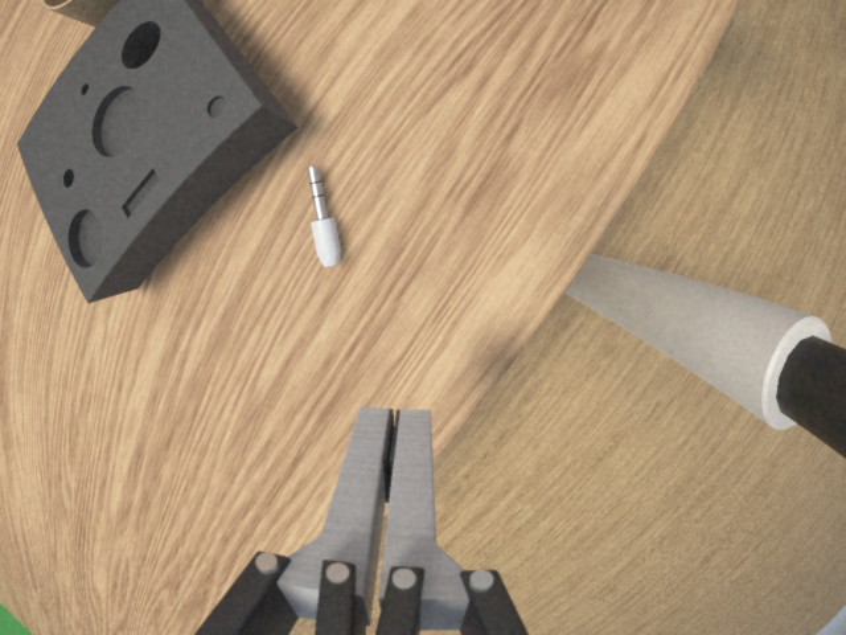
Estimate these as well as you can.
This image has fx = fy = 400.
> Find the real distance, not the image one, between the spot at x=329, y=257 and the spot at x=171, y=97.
about 4.7 inches
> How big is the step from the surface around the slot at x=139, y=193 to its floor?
about 0.2 inches
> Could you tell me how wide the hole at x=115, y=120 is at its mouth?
about 1.6 inches
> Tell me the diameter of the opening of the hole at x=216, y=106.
about 0.4 inches
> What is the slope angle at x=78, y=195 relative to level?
about 0°
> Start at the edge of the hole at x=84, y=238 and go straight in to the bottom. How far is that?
about 0.4 inches
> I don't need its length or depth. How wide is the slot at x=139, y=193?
about 0.3 inches
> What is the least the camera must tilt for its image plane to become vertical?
about 77°
